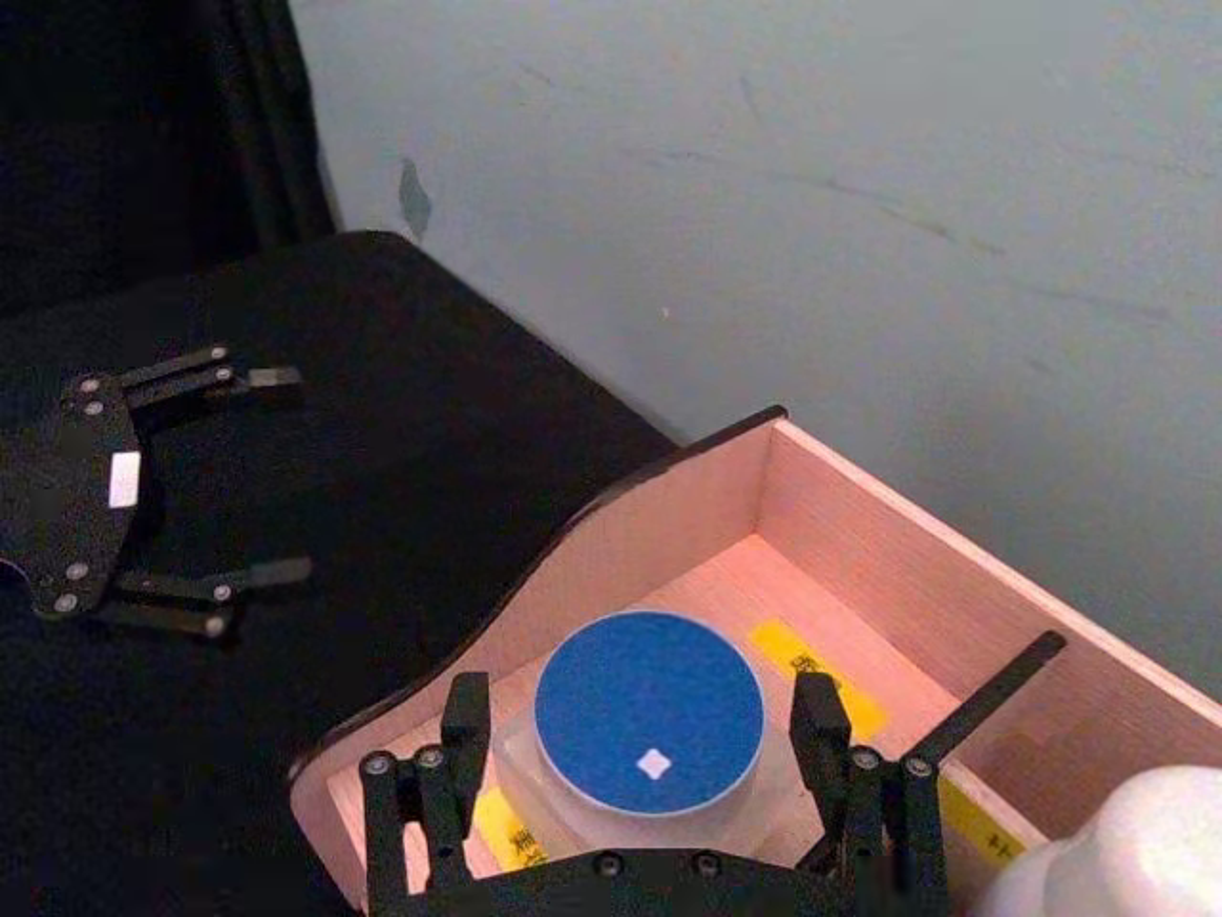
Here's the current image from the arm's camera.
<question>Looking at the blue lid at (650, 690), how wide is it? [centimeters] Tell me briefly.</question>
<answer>For the blue lid at (650, 690), the width is 5.2 centimeters.</answer>
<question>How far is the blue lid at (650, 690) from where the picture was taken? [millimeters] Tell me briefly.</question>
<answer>The z-distance from the camera to the blue lid at (650, 690) is 170 millimeters.</answer>
